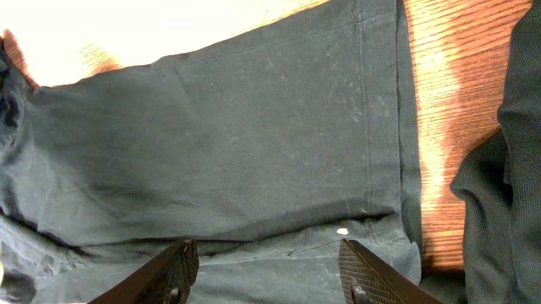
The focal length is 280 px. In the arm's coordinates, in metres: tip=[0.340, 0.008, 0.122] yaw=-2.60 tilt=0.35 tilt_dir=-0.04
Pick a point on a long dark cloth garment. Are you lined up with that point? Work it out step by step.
Long dark cloth garment: at (235, 146)
Going straight down, the gripper lands at: (317, 156)
Error right in the picture: about -0.072 m
Error up in the picture: about 0.003 m
Picture right, in the arm's axes = (cos(yaw), sin(yaw)) = (cos(-2.60), sin(-2.60)) = (-0.857, -0.516)
Picture up, in the arm's axes = (-sin(yaw), cos(yaw)) = (0.516, -0.857)
Move = error right * picture right + error up * picture up = -0.072 * (-0.857, -0.516) + 0.003 * (0.516, -0.857) = (0.063, 0.035) m
Goal = tip + move = (0.340, 0.008) + (0.063, 0.035) = (0.403, 0.043) m
Distance to move = sqrt(0.063^2 + 0.035^2) = 0.072 m
Lined up (within 0.02 m)? 0.072 >= 0.02, so no
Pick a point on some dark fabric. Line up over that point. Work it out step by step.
Dark fabric: at (496, 184)
Going straight down, the gripper lands at: (317, 156)
Error right in the picture: about 0.115 m
Error up in the picture: about -0.004 m
Picture right, in the arm's axes = (cos(yaw), sin(yaw)) = (cos(-2.60), sin(-2.60)) = (-0.857, -0.516)
Picture up, in the arm's axes = (-sin(yaw), cos(yaw)) = (0.516, -0.857)
Move = error right * picture right + error up * picture up = 0.115 * (-0.857, -0.516) + (-0.004) * (0.516, -0.857) = (-0.101, -0.056) m
Goal = tip + move = (0.340, 0.008) + (-0.101, -0.056) = (0.239, -0.048) m
Distance to move = sqrt((-0.101)^2 + (-0.056)^2) = 0.115 m
Lined up before the move (within 0.02 m)? 0.115 >= 0.02, so no
